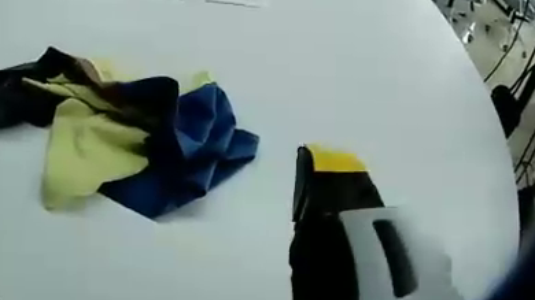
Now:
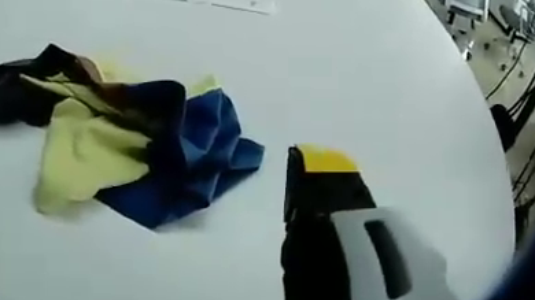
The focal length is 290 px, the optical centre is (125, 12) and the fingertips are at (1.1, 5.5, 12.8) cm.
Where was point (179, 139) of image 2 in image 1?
[174, 132]
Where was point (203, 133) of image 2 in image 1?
[199, 126]
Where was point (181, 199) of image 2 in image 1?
[180, 189]
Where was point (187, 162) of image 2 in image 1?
[183, 154]
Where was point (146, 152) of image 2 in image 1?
[144, 146]
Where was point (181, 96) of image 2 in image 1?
[175, 91]
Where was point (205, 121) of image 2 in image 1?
[200, 114]
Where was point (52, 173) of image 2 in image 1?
[56, 170]
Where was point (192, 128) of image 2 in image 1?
[187, 121]
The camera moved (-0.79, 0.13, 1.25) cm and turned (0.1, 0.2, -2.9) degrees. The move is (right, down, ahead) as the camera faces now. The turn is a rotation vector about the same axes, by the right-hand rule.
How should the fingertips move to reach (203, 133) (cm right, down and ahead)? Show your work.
In image 1: (199, 126)
Lens distortion: too large to triangulate
Depth by eye ≈ 24.2 cm
Right of the camera ≈ 7.1 cm
Down from the camera ≈ 11.1 cm
From the fingertips = (right, down, depth) - fingertips = (7.1, 11.1, 24.2) - (1.1, 5.5, 12.8) = (6.0, 5.6, 11.4) cm
Between the fingers? no
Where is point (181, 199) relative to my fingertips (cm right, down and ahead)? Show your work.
In image 1: (180, 189)
Lens distortion: too large to triangulate
Depth by eye ≈ 19.8 cm
Right of the camera ≈ 4.6 cm
Down from the camera ≈ 15.3 cm
From the fingertips = (right, down, depth) - fingertips = (4.6, 15.3, 19.8) - (1.1, 5.5, 12.8) = (3.5, 9.8, 7.0) cm
Between the fingers? no
